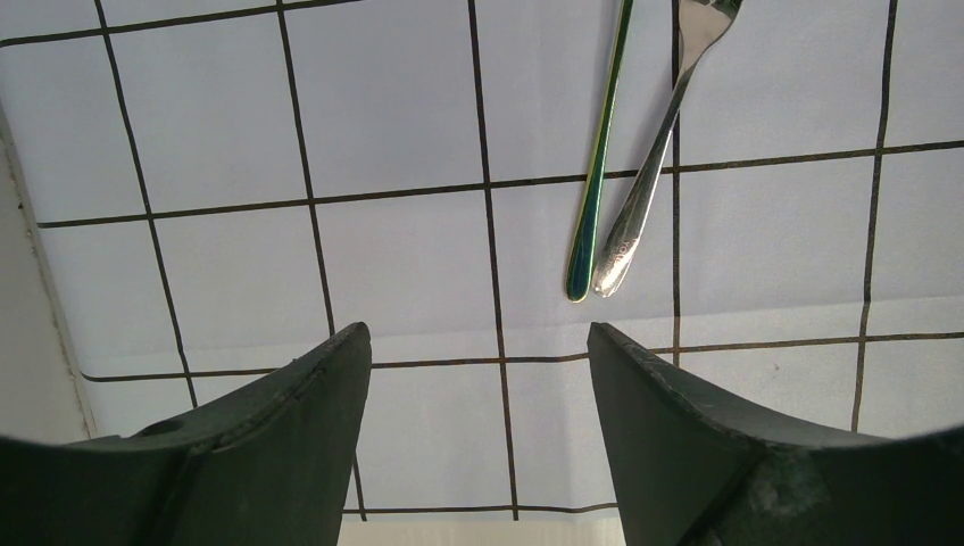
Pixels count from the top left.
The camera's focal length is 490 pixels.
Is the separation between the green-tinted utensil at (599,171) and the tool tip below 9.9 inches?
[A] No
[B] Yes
[B] Yes
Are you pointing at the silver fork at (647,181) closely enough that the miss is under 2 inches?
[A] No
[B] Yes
[A] No
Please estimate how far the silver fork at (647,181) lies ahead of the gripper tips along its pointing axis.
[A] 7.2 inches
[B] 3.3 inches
[B] 3.3 inches
